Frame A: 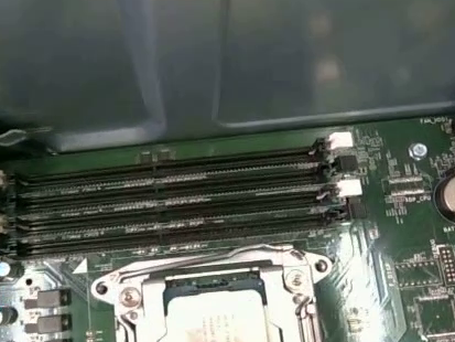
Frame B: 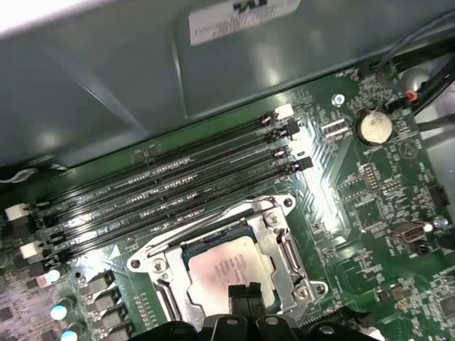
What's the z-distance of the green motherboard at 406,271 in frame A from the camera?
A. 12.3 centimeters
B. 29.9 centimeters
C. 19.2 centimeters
C

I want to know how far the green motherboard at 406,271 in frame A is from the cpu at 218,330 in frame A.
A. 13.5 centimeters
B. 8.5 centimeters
B

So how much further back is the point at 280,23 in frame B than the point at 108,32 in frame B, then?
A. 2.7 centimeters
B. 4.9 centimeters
A

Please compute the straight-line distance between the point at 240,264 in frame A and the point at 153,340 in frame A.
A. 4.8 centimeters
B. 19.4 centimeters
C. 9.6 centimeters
A

